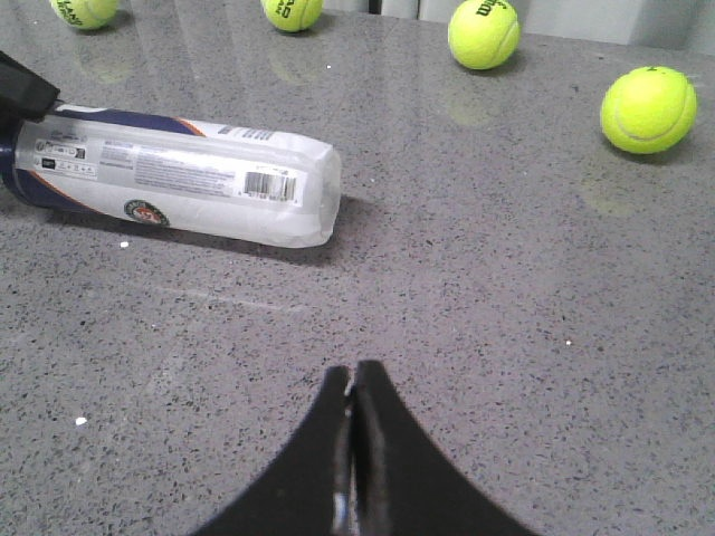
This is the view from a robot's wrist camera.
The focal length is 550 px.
Of the two, point (429,188) and point (461,328), the one nearest the camera is point (461,328).
Between point (531,388) and point (540,279), the one more in the foreground is point (531,388).
From the lens, point (35,482) is about 26.8 cm away.
Point (263,323) is at a depth of 33.4 cm.
In this image, the depth of point (594,279) is roughly 35.5 cm.
